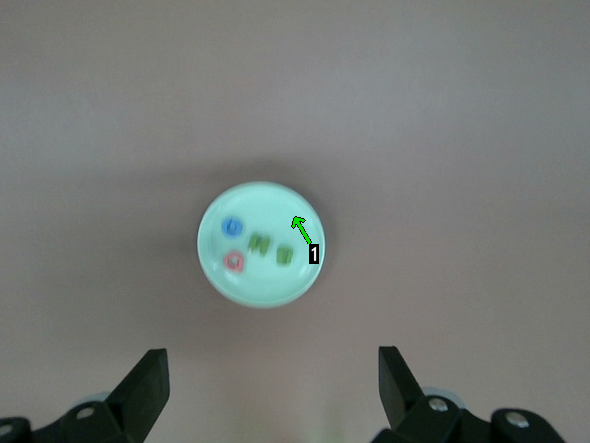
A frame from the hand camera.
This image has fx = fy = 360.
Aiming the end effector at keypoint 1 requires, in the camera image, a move up.
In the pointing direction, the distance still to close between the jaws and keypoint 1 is 16.0 inches.
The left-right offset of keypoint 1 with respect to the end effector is 0.5 inches right.
